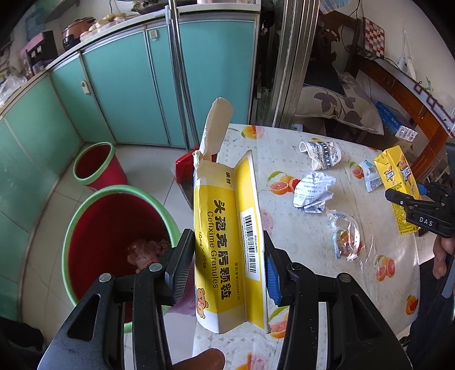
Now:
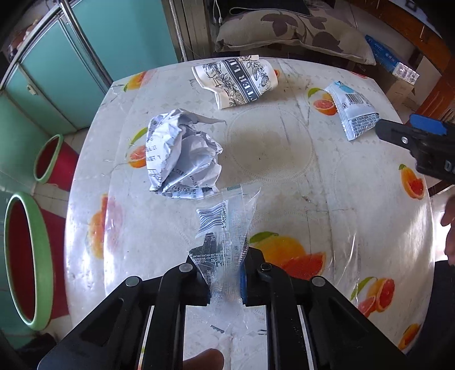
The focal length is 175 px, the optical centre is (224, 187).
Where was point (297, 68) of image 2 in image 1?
[343, 147]
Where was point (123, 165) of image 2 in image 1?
[266, 191]
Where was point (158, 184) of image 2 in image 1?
[306, 204]
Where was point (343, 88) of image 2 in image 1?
[367, 164]
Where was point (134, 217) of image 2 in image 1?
[282, 221]
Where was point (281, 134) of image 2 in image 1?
[341, 188]
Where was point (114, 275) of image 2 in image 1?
hidden
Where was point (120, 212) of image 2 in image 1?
[271, 218]
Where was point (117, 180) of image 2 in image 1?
[264, 200]
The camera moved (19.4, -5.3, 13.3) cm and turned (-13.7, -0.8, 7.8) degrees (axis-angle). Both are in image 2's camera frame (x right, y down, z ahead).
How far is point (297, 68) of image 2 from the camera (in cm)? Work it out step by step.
Match in image 1: (343, 147)
Lens distortion: too large to triangulate
Estimated depth ≈ 21.5 cm
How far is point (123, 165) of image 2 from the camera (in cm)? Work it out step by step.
Match in image 1: (266, 191)
Lens distortion: too large to triangulate
Estimated depth ≈ 17.4 cm
